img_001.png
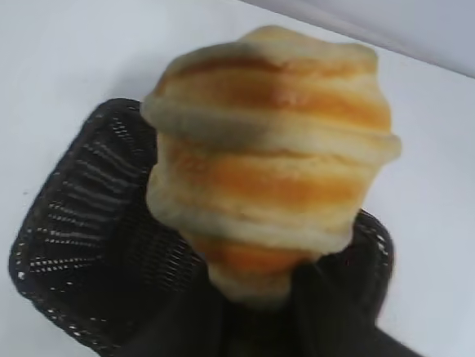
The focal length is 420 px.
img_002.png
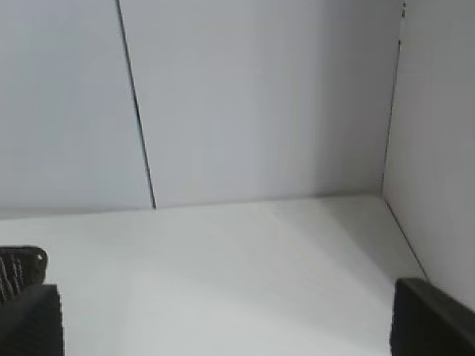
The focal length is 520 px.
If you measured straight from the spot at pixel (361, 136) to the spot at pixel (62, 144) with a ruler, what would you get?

around 0.365 meters

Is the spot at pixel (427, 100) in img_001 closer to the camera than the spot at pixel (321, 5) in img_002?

yes

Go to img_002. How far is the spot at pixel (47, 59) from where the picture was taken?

around 0.569 meters

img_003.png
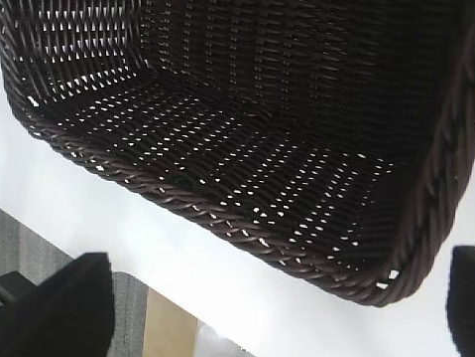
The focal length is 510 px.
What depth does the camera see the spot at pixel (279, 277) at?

around 0.367 meters

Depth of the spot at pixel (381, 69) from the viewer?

around 0.296 meters

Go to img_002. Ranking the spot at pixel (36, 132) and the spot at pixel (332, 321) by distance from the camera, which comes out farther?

the spot at pixel (36, 132)

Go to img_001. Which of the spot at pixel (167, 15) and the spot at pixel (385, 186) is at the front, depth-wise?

the spot at pixel (385, 186)

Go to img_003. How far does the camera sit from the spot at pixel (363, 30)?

around 0.299 meters

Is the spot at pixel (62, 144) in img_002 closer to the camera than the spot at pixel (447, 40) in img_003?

no

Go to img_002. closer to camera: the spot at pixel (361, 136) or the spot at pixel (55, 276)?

the spot at pixel (55, 276)

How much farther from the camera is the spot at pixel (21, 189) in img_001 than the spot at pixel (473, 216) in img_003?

0.191 meters

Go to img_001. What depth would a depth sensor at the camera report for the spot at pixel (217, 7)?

around 0.564 meters

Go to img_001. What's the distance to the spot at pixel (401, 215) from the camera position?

around 0.439 meters

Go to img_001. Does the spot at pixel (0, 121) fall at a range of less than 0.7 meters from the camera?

yes

